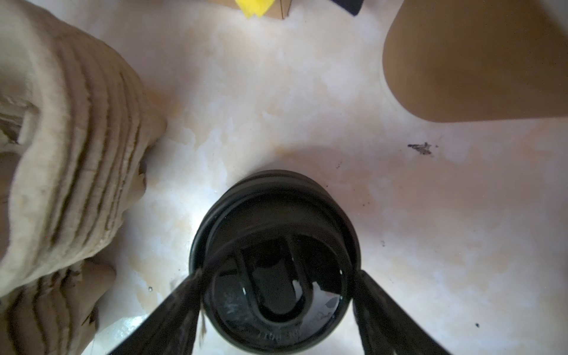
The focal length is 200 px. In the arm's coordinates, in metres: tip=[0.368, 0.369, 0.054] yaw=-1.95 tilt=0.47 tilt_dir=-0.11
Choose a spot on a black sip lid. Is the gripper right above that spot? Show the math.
Black sip lid: at (277, 296)
Where the gripper would land: (273, 281)
Error right in the image ≈ 0.002 m
Error up in the image ≈ -0.003 m
Image right, in the arm's axes = (cos(yaw), sin(yaw)) = (cos(-1.95), sin(-1.95)) = (-0.370, -0.929)
Image up, in the arm's axes = (-sin(yaw), cos(yaw)) = (0.929, -0.370)
Move = error right × image right + error up × image up = 0.002 × (-0.370, -0.929) + (-0.003) × (0.929, -0.370) = (-0.004, -0.001) m
Goal = tip + move = (0.368, 0.369) + (-0.004, -0.001) = (0.364, 0.368) m
Distance to move = √((-0.004)² + (-0.001)²) = 0.004 m
Lined up (within 0.02 m)? 0.004 < 0.02, so yes
